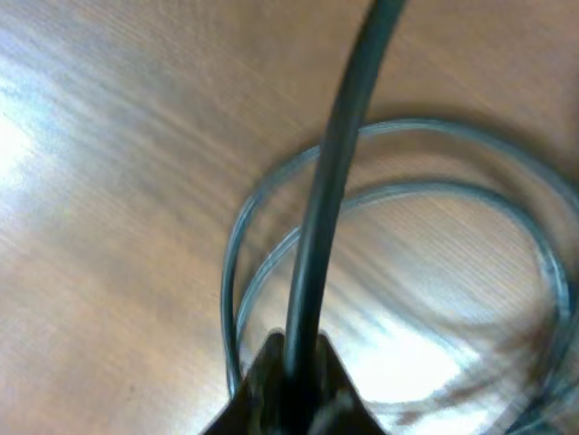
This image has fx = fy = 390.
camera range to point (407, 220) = 154 millimetres.
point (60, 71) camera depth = 155 millimetres.
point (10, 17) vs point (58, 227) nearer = Point (10, 17).
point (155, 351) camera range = 195 millimetres.
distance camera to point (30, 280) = 193 millimetres.
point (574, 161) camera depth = 137 millimetres.
